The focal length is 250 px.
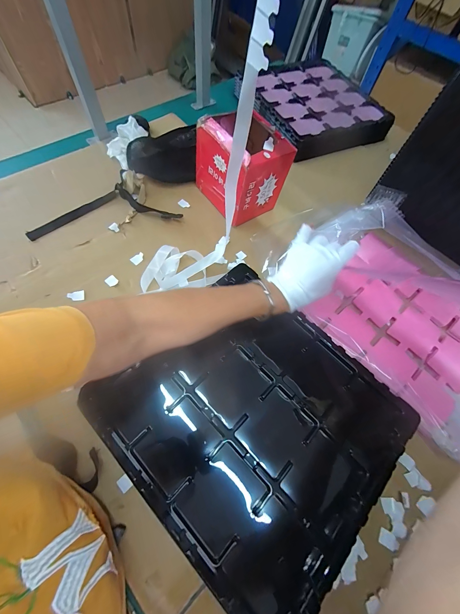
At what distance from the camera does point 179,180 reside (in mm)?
578

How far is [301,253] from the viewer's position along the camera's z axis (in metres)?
0.37

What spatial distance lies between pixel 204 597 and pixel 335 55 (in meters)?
2.19

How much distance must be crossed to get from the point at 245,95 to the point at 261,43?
51mm

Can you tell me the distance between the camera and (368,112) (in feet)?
2.20

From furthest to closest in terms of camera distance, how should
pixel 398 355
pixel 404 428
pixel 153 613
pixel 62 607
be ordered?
pixel 398 355 → pixel 404 428 → pixel 153 613 → pixel 62 607

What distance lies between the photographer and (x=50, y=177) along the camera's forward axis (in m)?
0.55

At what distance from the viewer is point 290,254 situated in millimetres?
380

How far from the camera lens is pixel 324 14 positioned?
1.37m

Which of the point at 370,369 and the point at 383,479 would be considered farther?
the point at 370,369

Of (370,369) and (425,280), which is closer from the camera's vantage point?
(370,369)

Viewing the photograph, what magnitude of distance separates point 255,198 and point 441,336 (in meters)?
0.43

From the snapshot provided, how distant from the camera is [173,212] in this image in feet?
1.79

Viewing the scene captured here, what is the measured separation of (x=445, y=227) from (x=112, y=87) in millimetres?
2659

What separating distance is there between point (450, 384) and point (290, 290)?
1.061ft

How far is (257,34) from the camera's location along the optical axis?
22.8 centimetres

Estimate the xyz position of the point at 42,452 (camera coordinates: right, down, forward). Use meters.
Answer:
(-0.237, 0.184, 0.316)

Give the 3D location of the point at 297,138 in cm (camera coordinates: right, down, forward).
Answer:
(16.4, -41.2, 61.0)

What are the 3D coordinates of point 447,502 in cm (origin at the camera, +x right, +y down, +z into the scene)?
(17.0, 15.3, 19.5)

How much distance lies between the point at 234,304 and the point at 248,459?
0.20m

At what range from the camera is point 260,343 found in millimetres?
484

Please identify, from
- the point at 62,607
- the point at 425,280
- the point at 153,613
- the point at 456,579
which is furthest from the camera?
the point at 425,280

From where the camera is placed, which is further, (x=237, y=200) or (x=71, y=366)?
(x=237, y=200)
